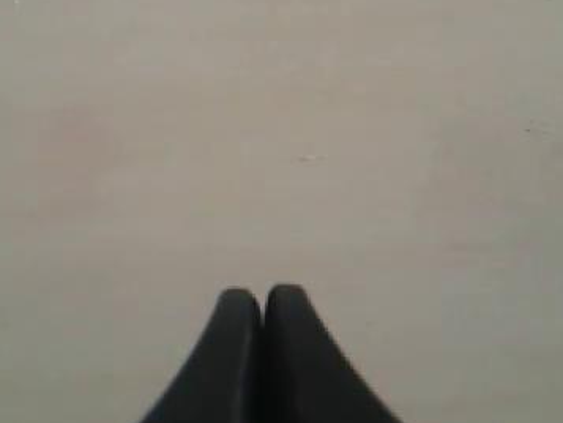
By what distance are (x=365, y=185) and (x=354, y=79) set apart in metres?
0.102

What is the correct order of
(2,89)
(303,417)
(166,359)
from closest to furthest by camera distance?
(303,417) < (166,359) < (2,89)

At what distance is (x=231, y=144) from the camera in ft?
1.434

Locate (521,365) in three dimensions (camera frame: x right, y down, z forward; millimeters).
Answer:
(96, 61, 326)

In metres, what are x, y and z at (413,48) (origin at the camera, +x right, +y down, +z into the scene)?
(0.088, -0.108, 0.510)

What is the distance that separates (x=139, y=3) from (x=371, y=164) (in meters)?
0.251

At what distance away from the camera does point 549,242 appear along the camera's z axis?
0.376 metres

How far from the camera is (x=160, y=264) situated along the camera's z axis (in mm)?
369

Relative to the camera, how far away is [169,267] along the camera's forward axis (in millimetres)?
368

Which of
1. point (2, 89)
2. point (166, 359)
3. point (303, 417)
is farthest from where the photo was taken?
point (2, 89)

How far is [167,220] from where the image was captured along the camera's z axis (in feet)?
1.287

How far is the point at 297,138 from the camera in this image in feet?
1.445

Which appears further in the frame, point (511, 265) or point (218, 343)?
point (511, 265)

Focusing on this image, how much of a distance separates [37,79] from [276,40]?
160 millimetres

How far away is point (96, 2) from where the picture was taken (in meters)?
0.571

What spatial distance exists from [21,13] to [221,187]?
258mm

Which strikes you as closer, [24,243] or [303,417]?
[303,417]

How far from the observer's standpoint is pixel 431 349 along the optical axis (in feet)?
1.088

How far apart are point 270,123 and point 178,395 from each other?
0.371 meters

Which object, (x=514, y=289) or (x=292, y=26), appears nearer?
(x=514, y=289)

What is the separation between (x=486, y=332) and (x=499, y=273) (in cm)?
3.5

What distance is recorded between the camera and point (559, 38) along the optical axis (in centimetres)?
51.5

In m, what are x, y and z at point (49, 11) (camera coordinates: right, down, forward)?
(-0.172, -0.148, 0.562)
